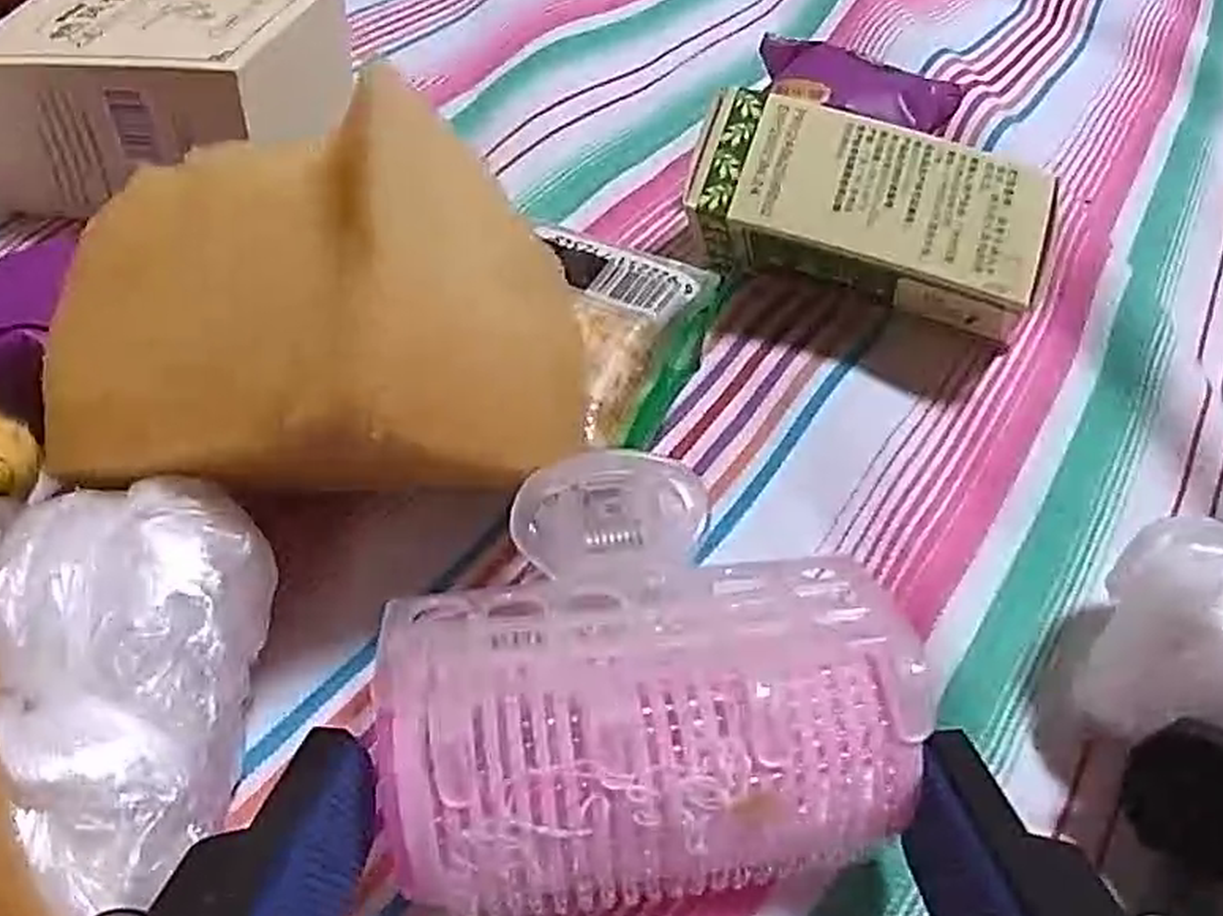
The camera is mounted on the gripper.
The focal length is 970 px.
Sweeping your eyes across the image from left to right, which do you reach first, the pink hair roller or the purple snack packet located at (855,84)?
Answer: the pink hair roller
Which way would a fan aimed from the purple snack packet located at (855,84) at the pink hair roller push the air, right or left as seen by the camera?
Answer: left
If the pink hair roller gets picked up only if it is not farther from the camera than the purple snack packet located at (855,84), does the pink hair roller get picked up?
Answer: yes
Reading the photo as a north-up map, which of the purple snack packet located at (855,84) or the pink hair roller would you reach first when walking in from its northern edge?
Answer: the purple snack packet
After rotating the image 180 degrees, would the purple snack packet located at (855,84) be shown lower than the pink hair roller?
Answer: yes
